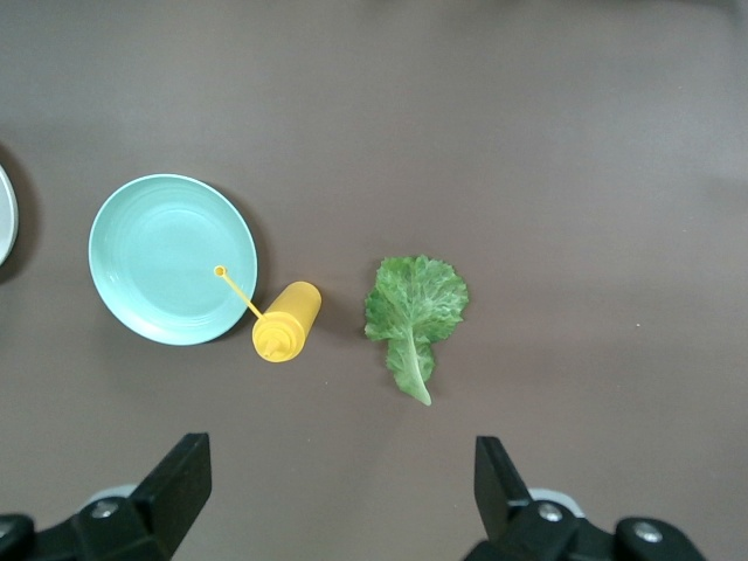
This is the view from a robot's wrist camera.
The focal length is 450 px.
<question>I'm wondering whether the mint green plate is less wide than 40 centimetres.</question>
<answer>yes</answer>
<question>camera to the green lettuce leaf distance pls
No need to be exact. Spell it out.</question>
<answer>fifty-two centimetres</answer>
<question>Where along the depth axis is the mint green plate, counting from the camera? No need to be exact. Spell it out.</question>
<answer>fifty-three centimetres</answer>
